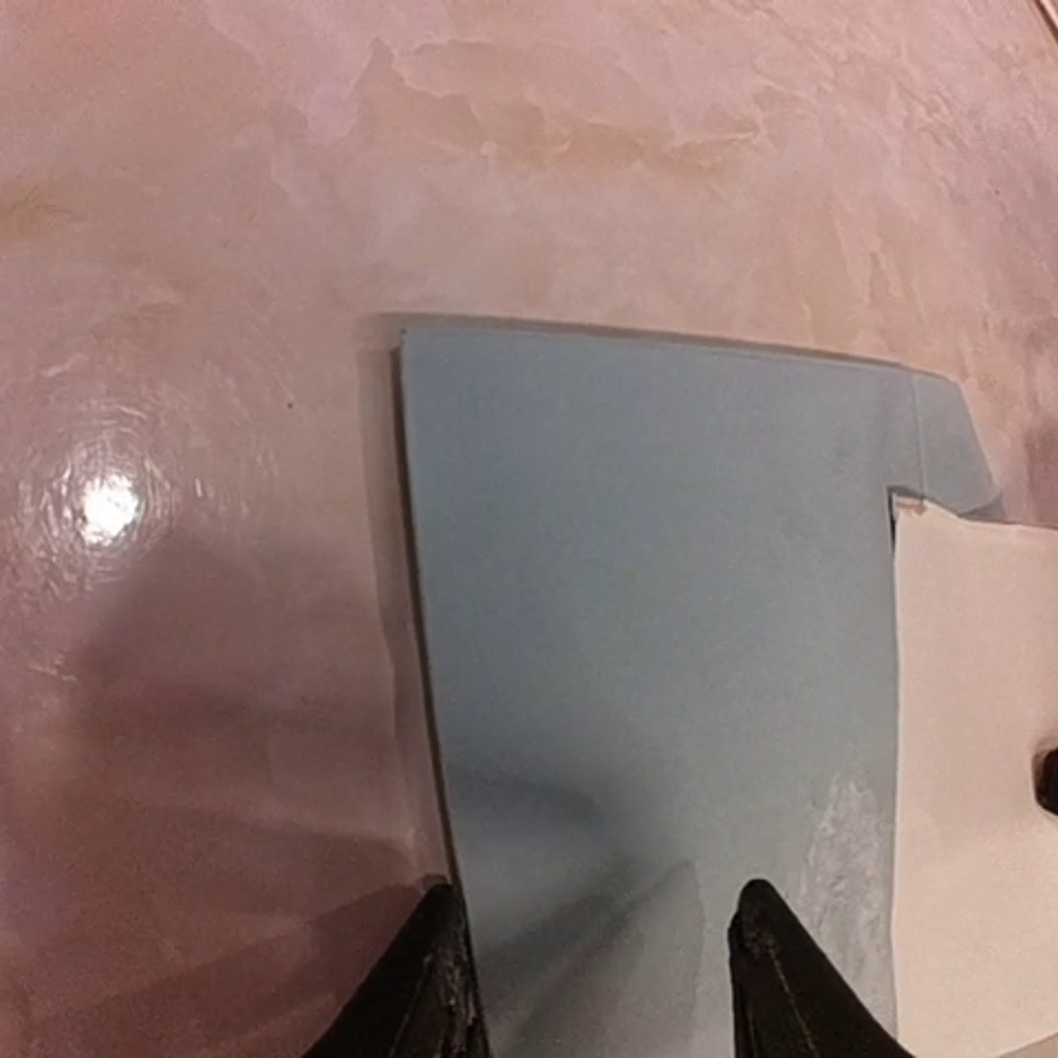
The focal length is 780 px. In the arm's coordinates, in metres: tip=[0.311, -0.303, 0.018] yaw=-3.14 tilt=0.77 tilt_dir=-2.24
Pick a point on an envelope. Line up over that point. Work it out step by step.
Envelope: pixel (633, 662)
Where the gripper would land: (561, 893)
Offset right in the image ≈ 0.012 m
Offset up in the image ≈ 0.033 m
Image right, in the arm's axes = (cos(yaw), sin(yaw)) = (cos(-3.14), sin(-3.14)) = (-1.000, -0.002)
Image up, in the arm's axes = (-sin(yaw), cos(yaw)) = (0.002, -1.000)
Move = offset right × image right + offset up × image up = 0.012 × (-1.000, -0.002) + 0.033 × (0.002, -1.000) = (-0.012, -0.033) m
Target = tip + move = (0.311, -0.303) + (-0.012, -0.033) = (0.299, -0.336) m
Distance to move = √((-0.012)² + (-0.033)²) = 0.035 m
Lined up before moving (within 0.02 m)? 0.035 ≥ 0.02, so no
